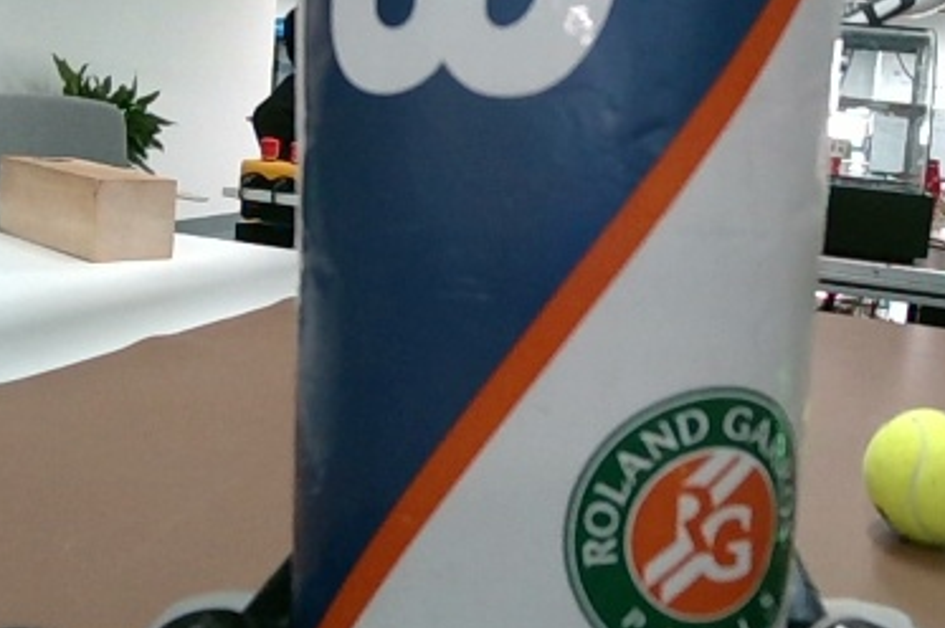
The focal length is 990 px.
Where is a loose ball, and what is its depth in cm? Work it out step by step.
Position in the image: (931, 472)
Edge pixels: (931, 408), (931, 545)
Apparent span = 545 - 408 = 137 px
Real span ≈ 6.7 cm
Depth = focal length * real span / apparent span = 990 * 6.7 / 137 = 48.4 cm
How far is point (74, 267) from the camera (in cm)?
102.5
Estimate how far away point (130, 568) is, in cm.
39.3
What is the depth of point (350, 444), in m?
0.105
